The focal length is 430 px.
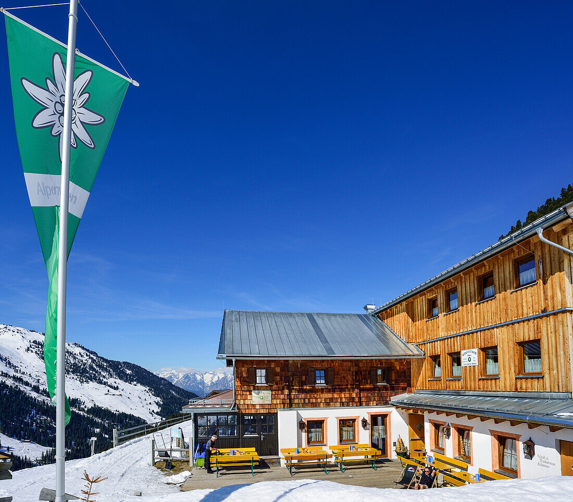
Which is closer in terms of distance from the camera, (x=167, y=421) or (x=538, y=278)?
(x=538, y=278)

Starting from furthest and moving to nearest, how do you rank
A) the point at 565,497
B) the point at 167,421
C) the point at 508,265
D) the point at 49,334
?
the point at 167,421 > the point at 508,265 > the point at 565,497 > the point at 49,334

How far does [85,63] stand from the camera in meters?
6.87

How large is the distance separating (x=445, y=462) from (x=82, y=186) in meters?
14.8

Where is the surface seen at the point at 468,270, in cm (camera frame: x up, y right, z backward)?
(-72, 665, -1558)

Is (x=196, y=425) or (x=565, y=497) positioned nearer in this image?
(x=565, y=497)

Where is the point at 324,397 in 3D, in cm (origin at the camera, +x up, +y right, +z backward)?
(-650, 168, -1894)

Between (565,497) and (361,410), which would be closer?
(565,497)

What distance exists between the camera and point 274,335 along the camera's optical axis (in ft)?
66.9

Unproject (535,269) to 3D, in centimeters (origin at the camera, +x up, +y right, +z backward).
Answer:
(-54, 722, -1235)

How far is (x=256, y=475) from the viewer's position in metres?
16.2

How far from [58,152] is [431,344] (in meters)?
16.4

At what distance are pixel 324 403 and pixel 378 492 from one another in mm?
10470

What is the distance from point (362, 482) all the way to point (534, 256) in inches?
373

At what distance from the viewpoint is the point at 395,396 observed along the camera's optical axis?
64.5 feet

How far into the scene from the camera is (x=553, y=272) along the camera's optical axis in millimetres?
11539

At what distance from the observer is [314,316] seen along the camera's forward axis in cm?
2342

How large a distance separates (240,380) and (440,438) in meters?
8.34

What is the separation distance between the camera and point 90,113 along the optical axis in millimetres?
6871

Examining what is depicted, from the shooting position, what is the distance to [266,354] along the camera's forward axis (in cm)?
1833

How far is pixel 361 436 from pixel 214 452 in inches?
254

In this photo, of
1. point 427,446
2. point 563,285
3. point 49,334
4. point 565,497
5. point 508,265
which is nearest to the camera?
point 49,334

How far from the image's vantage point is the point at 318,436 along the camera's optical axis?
18.7m
